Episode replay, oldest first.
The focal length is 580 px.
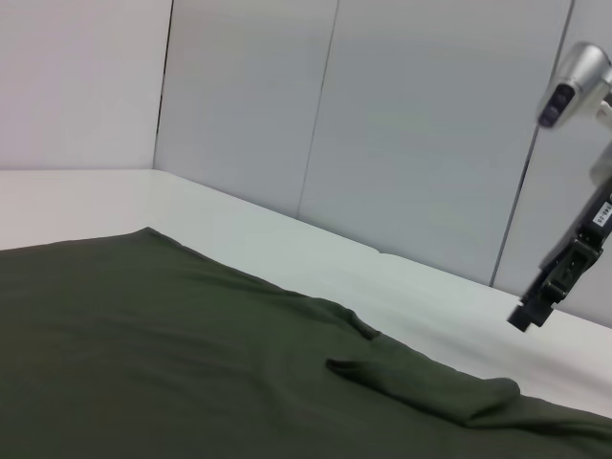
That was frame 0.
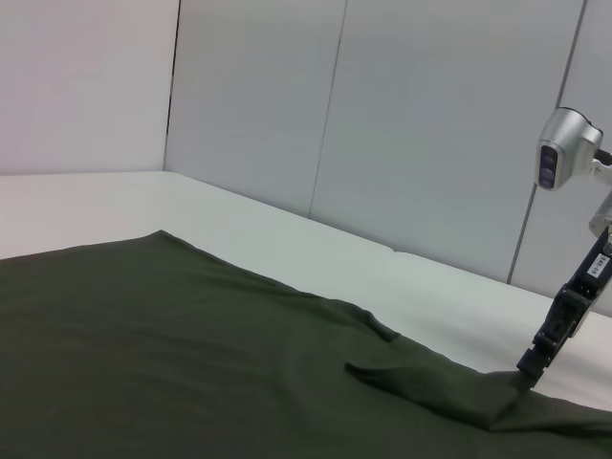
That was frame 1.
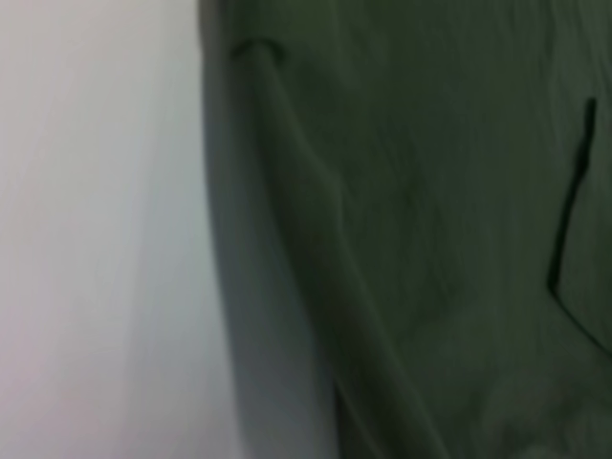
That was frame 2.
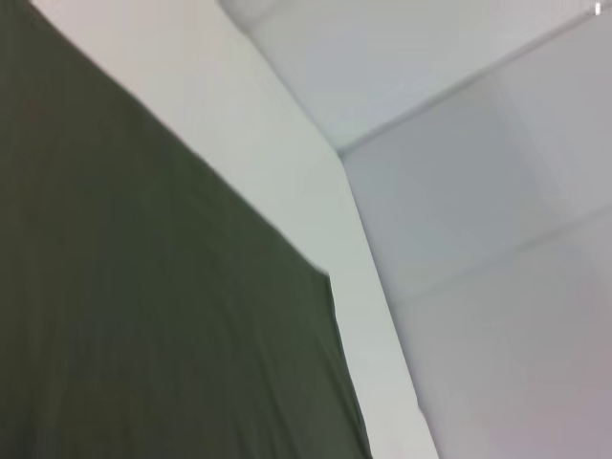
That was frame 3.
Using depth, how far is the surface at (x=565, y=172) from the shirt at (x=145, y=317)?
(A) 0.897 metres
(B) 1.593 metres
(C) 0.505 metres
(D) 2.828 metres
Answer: (A)
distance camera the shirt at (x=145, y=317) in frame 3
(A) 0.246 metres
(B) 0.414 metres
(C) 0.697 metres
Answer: (B)
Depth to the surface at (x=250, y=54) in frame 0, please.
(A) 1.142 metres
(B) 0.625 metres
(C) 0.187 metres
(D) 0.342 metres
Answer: (A)
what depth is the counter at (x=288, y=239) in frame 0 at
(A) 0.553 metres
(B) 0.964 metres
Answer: (B)
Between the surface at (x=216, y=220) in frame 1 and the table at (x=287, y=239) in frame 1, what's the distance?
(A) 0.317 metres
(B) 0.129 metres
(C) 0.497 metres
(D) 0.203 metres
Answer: (B)
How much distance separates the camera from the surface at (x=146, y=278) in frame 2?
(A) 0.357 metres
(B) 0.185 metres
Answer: (B)
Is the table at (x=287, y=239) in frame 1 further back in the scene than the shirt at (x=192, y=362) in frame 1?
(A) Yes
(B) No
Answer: (A)
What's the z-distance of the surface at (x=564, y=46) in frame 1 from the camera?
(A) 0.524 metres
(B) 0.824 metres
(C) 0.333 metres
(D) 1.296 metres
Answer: (B)
